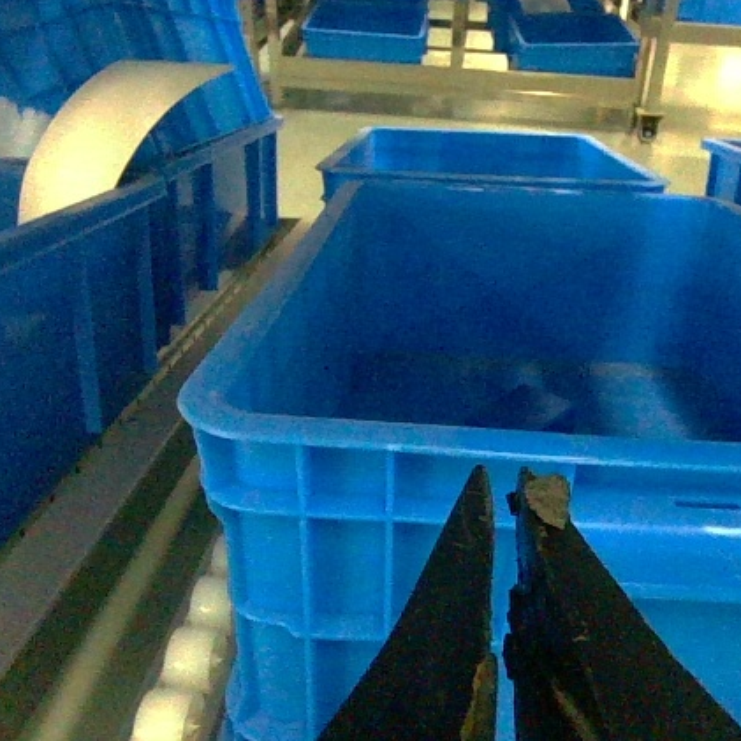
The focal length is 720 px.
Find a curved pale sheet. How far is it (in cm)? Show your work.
Pixel: (99, 129)
Endpoints: (18, 218), (171, 62)
Apparent size = sqrt((171 - 18)^2 + (218 - 62)^2) = 219 px
True size: about 16.9 cm
Distance = focal length * true size / apparent size = 720 * 16.9 / 219 = 55.6 cm
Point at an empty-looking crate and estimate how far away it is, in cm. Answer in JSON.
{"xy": [572, 161], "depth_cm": 99.9}
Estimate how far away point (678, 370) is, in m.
0.63
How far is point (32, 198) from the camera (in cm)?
53.0
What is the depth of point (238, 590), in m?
0.23
